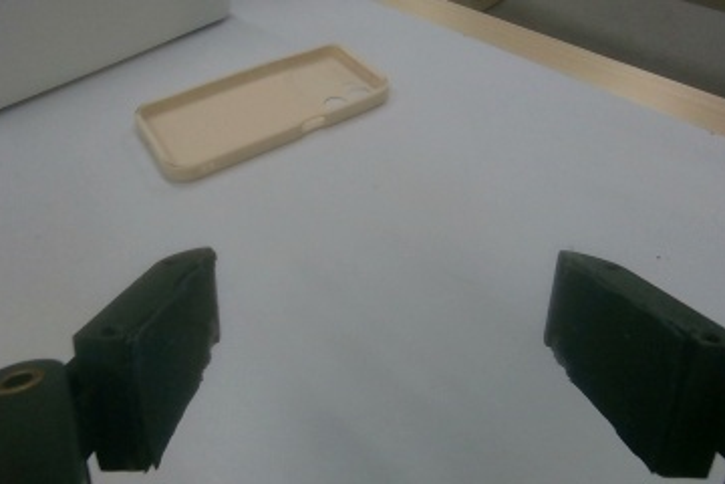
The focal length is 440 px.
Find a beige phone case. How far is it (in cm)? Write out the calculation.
Position in the image: (210, 126)
Opposite edges: (149, 148), (372, 72)
Size in pixels = √((372 − 149)² + (148 − 72)²) = 236 px
Physical size ≈ 17.1 cm
Distance from the camera = focal length × physical size ÷ size in pixels = 440 × 17.1 ÷ 236 = 31.9 cm
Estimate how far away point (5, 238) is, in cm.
23.9
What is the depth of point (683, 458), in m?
0.068
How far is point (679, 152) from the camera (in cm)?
28.8
